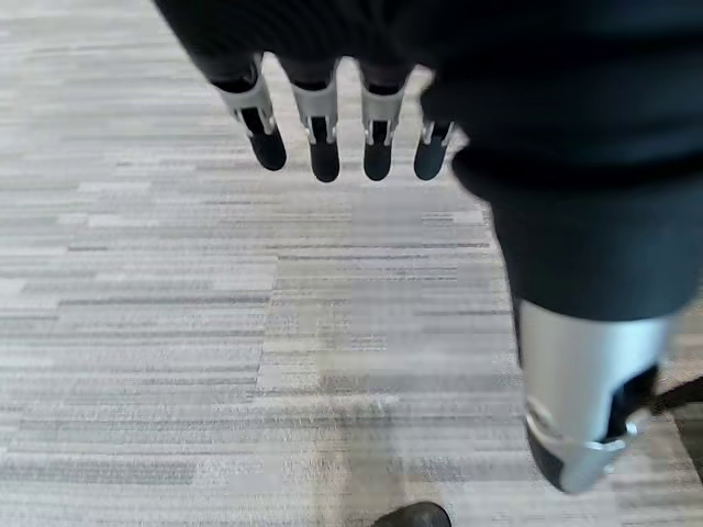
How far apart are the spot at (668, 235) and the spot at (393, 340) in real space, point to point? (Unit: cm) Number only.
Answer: 62.2
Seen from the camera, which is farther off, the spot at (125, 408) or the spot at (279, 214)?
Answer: spot at (279, 214)
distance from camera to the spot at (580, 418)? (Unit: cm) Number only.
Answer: 9.3
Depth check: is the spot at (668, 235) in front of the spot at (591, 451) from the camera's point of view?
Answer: yes
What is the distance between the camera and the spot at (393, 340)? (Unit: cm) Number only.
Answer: 67.0
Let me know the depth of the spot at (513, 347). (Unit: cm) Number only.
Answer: 65.3
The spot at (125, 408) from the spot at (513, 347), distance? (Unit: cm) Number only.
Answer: 71.2
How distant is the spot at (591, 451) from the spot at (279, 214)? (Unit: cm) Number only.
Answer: 79.5
